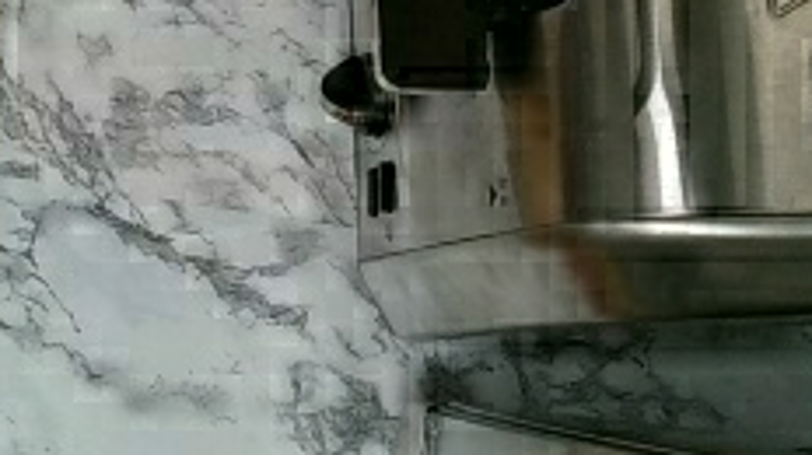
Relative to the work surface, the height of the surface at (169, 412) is 0.0 centimeters.
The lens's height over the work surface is 38.4 centimeters.
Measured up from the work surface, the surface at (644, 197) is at 17.3 centimeters.
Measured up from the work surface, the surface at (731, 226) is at 18.0 centimeters.
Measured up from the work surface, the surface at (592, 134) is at 16.7 centimeters.
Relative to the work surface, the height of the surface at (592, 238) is 16.5 centimeters.
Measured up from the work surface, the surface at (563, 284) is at 15.3 centimeters.
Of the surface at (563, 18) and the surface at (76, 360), the surface at (76, 360) is lower.
